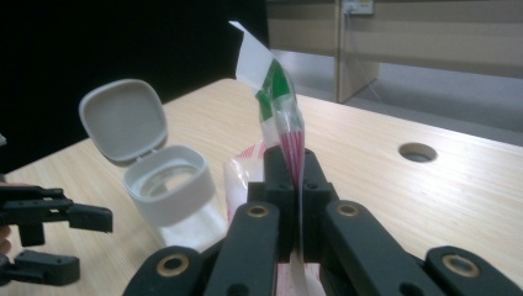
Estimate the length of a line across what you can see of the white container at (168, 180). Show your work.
Physical span ≈ 6.9 cm
Opposite edges: (125, 185), (184, 146)
Span in pixels = √((184 − 125)² + (185 − 146)²) = 71 px
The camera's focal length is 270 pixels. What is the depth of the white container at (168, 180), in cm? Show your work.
Distance = focal length × physical span ÷ span in pixels = 270 × 6.9 ÷ 71 = 26.2 cm
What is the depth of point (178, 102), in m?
0.66
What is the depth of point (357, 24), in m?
1.58
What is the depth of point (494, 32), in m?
1.22
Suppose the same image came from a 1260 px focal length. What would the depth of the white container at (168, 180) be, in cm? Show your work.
Distance = focal length × physical span ÷ span in pixels = 1260 × 6.9 ÷ 71 = 122.5 cm
